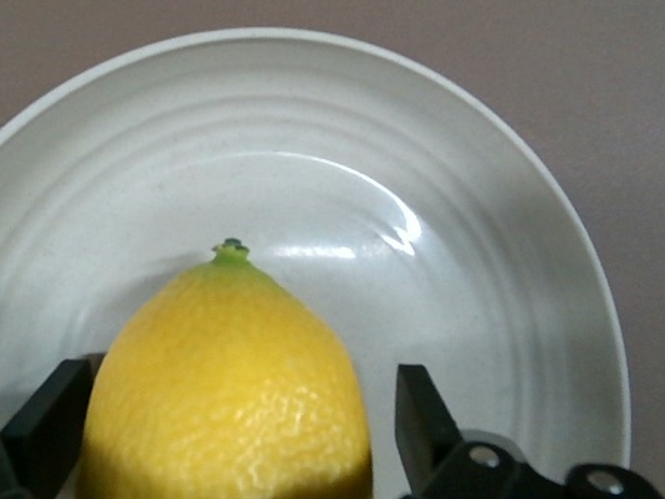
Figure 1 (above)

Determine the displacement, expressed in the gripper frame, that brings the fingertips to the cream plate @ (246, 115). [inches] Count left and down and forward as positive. (+0.0, -3.2, +0.1)
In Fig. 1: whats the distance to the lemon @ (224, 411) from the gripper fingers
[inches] 2.6
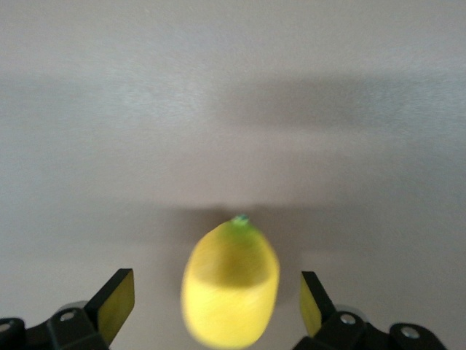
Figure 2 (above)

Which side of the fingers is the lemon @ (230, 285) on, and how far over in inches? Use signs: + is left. -0.3
